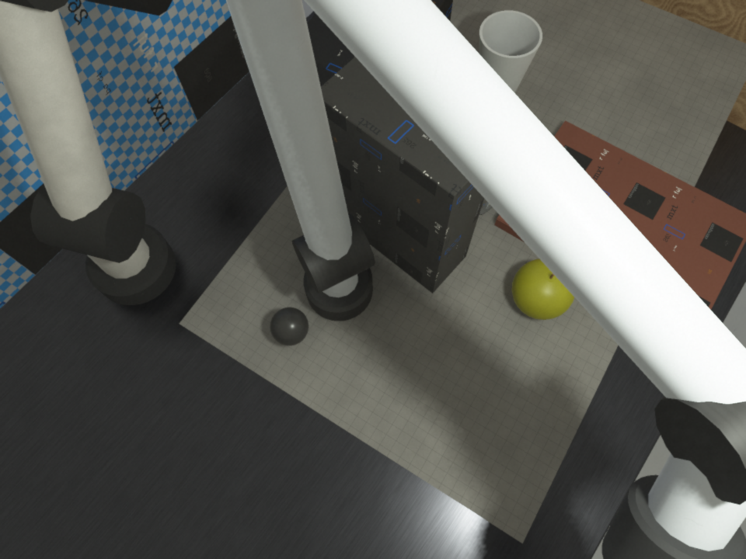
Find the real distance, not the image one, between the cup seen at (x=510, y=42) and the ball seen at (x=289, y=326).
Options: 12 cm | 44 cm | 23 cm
44 cm
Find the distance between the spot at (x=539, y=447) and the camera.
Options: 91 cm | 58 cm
58 cm
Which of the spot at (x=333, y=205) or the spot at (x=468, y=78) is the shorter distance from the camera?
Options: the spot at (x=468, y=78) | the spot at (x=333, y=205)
the spot at (x=468, y=78)
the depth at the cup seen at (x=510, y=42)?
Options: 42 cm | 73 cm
73 cm
